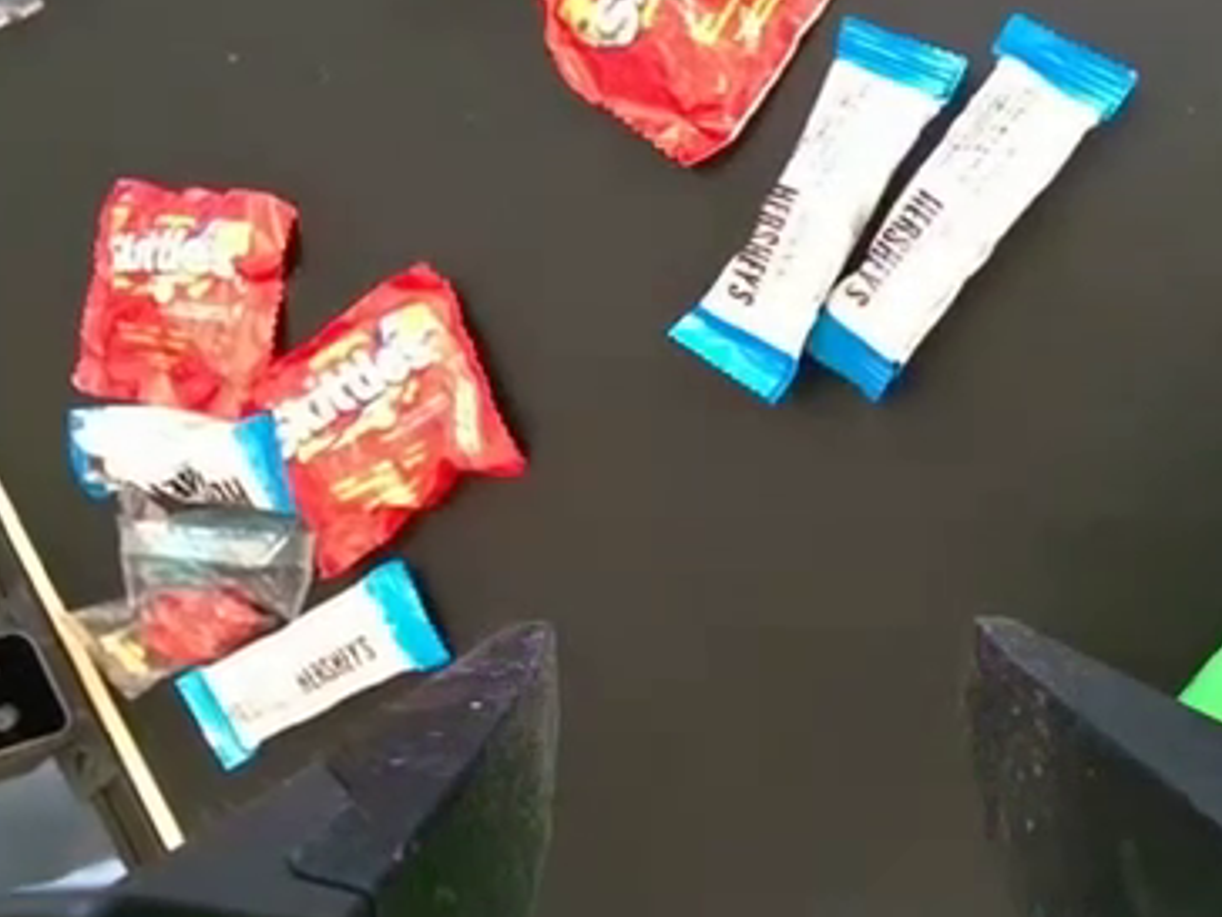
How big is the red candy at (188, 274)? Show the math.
Physical span: about 7.0 cm
Endpoints: (169, 403), (201, 191)
Span in pixels = sqrt((201 - 169)^2 + (403 - 191)^2) = 214 px
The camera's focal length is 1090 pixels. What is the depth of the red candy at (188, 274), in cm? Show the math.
Distance = focal length * physical span / span in pixels = 1090 * 7.0 / 214 = 35.7 cm
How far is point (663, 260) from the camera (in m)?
0.301
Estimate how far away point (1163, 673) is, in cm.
25.9
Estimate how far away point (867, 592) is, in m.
0.284
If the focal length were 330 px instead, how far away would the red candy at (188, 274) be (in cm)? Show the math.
Distance = focal length * physical span / span in pixels = 330 * 7.0 / 214 = 10.8 cm
